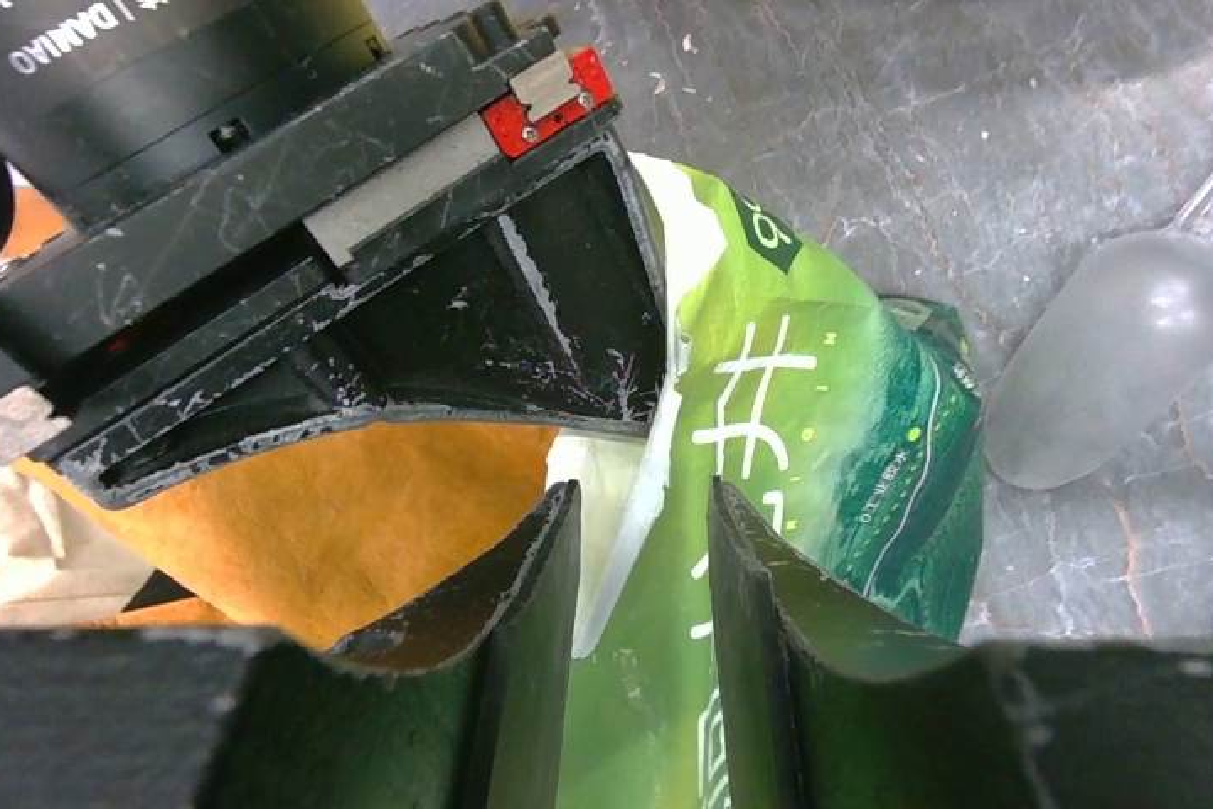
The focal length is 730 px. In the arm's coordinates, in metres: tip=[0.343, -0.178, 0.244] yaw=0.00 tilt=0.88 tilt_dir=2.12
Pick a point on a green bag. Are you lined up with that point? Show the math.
Green bag: pixel (817, 408)
Spot straight below the gripper: (909, 380)
Offset right in the image: about 0.015 m (measured parallel to the ground, though from here the point appears left of the landing spot)
Offset up in the image: about 0.012 m (measured parallel to the ground, though from here the point appears below the landing spot)
Image right, in the arm's axes = (cos(yaw), sin(yaw)) = (cos(0.00), sin(0.00)) = (1.000, 0.000)
Image up, in the arm's axes = (-sin(yaw), cos(yaw)) = (0.000, 1.000)
Move = offset right * image right + offset up * image up = 0.015 * (1.000, 0.000) + 0.012 * (0.000, 1.000) = (0.015, 0.012) m
Goal = tip + move = (0.343, -0.178) + (0.015, 0.012) = (0.358, -0.166) m
Distance to move = sqrt(0.015^2 + 0.012^2) = 0.019 m
Lined up (within 0.02 m)? 0.019 < 0.02, so yes
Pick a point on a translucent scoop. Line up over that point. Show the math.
Translucent scoop: pixel (1134, 327)
Spot straight below the gripper: (909, 380)
Offset right in the image: about 0.087 m
Offset up in the image: about 0.030 m
Image right, in the arm's axes = (cos(yaw), sin(yaw)) = (cos(0.00), sin(0.00)) = (1.000, 0.000)
Image up, in the arm's axes = (-sin(yaw), cos(yaw)) = (0.000, 1.000)
Move = offset right * image right + offset up * image up = 0.087 * (1.000, 0.000) + 0.030 * (0.000, 1.000) = (0.087, 0.030) m
Goal = tip + move = (0.343, -0.178) + (0.087, 0.030) = (0.430, -0.148) m
Distance to move = sqrt(0.087^2 + 0.030^2) = 0.092 m
Lined up already (within 0.02 m)? 0.092 >= 0.02, so no
